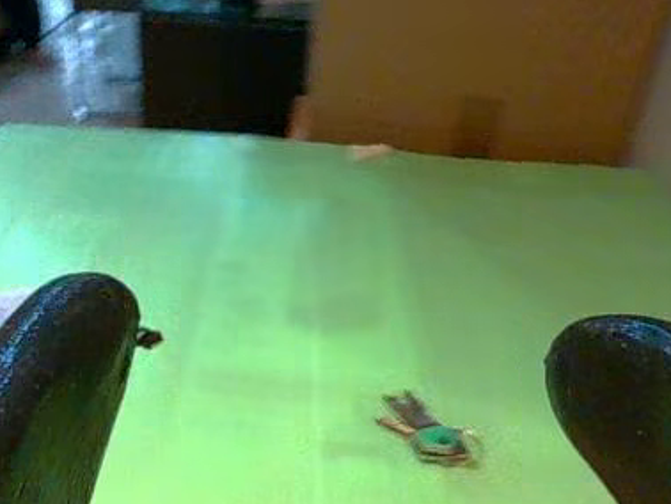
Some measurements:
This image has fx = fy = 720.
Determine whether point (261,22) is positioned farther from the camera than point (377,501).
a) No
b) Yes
b
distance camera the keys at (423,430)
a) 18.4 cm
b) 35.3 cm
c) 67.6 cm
b
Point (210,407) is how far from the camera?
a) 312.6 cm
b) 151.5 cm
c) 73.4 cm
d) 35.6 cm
d
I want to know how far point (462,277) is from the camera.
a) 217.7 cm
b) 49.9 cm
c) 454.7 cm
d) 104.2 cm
b
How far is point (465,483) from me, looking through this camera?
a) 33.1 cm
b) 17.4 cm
a
